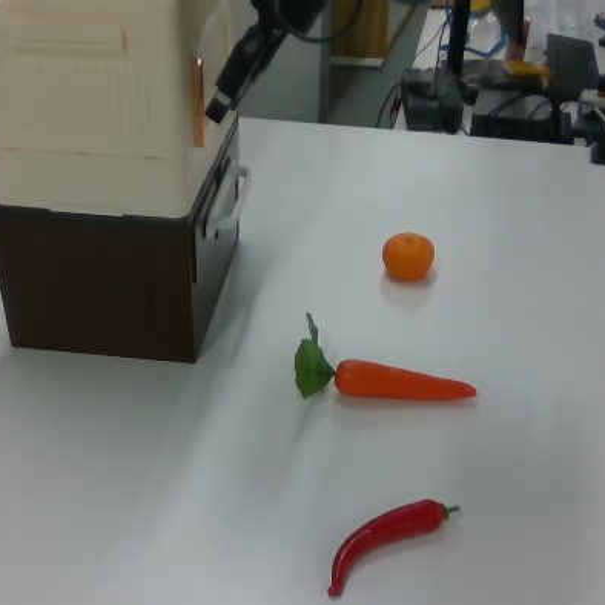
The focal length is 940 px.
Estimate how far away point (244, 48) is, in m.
0.961
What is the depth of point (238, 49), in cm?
96.3
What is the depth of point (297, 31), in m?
0.977
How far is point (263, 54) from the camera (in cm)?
99.9
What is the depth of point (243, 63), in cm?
97.1
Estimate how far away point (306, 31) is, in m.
0.987
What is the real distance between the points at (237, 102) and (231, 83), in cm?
9.3
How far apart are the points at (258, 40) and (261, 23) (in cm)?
1.7
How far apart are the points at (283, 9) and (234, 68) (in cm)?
7.6
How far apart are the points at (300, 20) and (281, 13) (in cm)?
2.1
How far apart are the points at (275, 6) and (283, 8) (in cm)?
0.8
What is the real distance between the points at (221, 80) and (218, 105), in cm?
3.9
